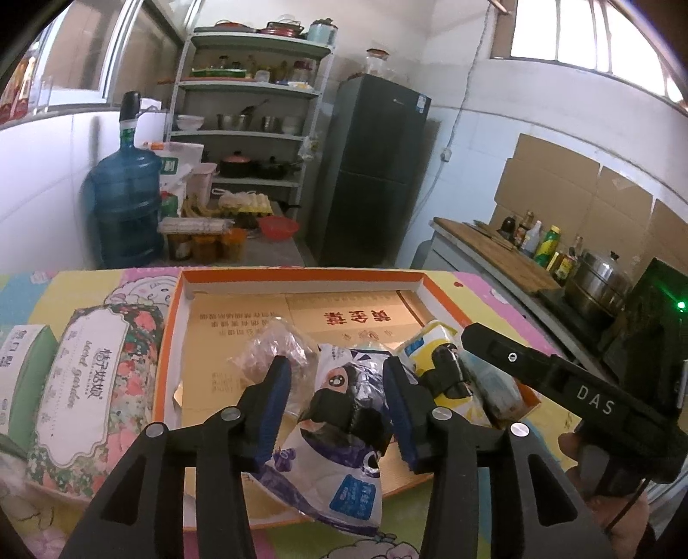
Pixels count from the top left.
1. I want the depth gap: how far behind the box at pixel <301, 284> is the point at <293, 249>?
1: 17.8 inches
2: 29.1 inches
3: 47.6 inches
2
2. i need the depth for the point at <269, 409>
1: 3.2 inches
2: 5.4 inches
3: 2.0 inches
1
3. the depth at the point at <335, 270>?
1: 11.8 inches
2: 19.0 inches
1
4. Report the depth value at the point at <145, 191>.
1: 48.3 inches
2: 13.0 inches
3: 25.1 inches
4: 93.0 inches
3
